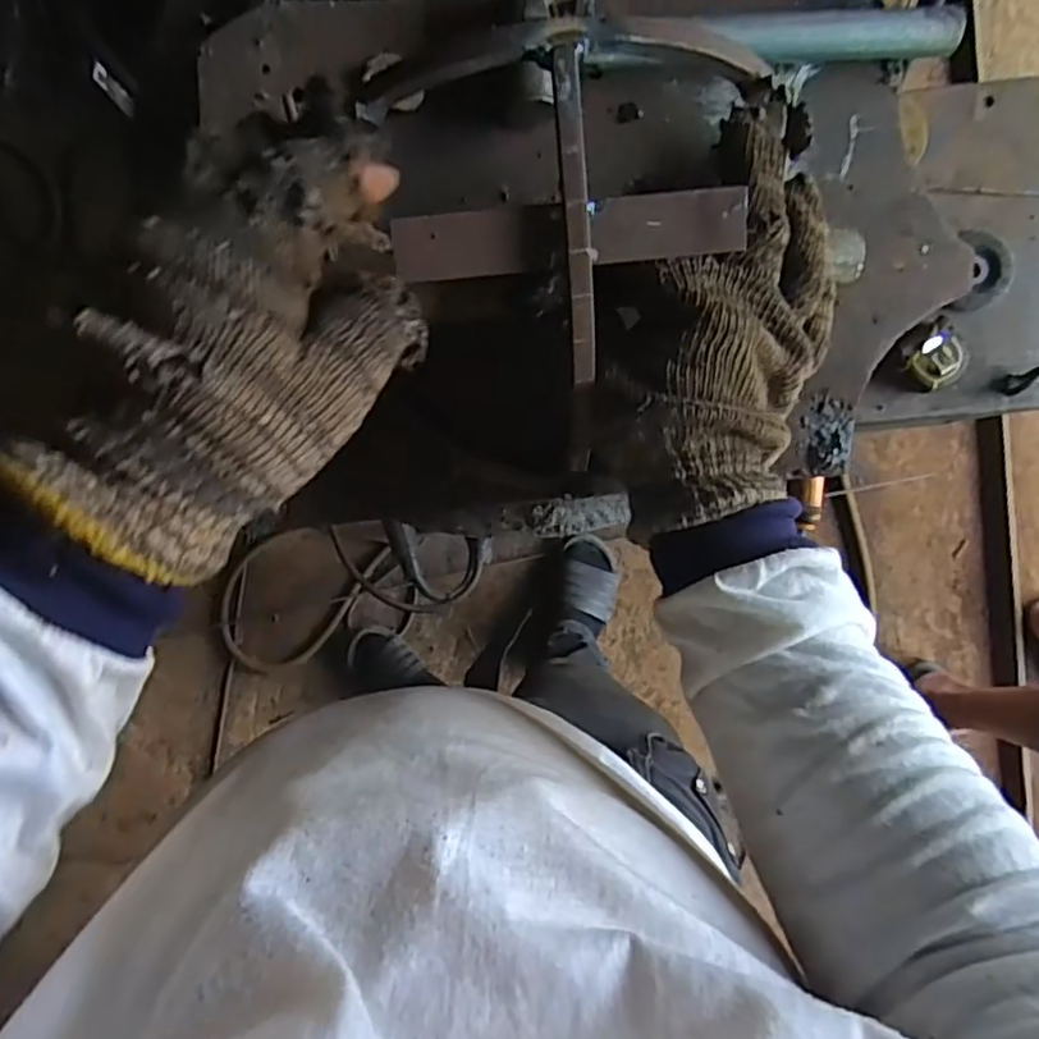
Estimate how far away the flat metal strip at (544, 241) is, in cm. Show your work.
Edge pixels: (393, 250), (746, 216)
Physical span: about 15.0 cm
Span in pixels = sqrt((746 - 393)^2 + (250 - 216)^2) = 355 px
Focal length: about 740 px
Distance from the camera = focal length * physical span / span in pixels = 740 * 15.0 / 355 = 31.3 cm
